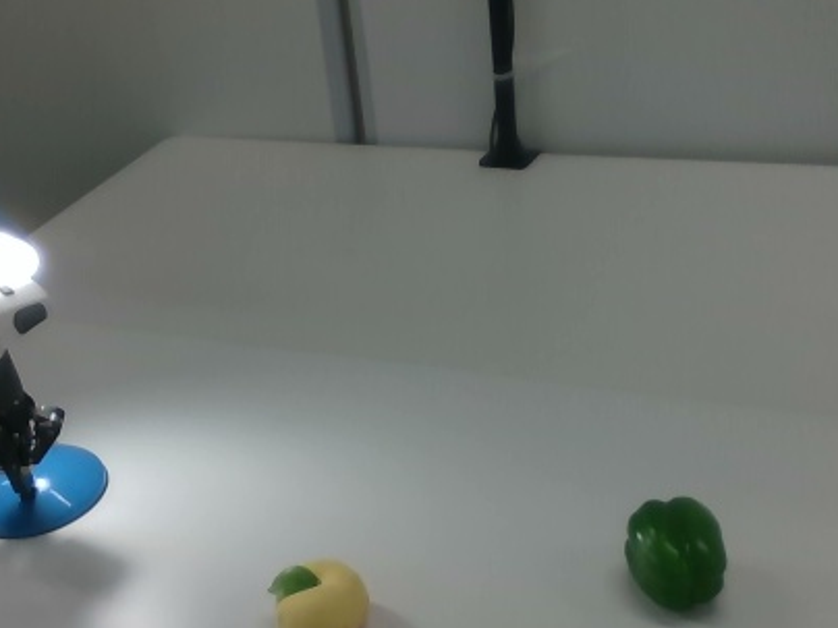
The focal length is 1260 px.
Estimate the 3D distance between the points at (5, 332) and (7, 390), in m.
0.06
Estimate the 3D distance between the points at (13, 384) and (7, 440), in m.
0.06
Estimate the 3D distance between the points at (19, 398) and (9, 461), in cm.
8.2
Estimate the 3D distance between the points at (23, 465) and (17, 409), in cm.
8.2
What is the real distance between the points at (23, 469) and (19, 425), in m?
0.07
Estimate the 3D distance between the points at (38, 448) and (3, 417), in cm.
4.7
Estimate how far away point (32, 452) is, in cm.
117.2
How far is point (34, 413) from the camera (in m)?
1.15
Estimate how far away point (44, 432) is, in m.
1.15
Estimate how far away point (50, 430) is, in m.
1.15
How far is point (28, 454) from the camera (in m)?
1.18
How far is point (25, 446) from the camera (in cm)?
118.8
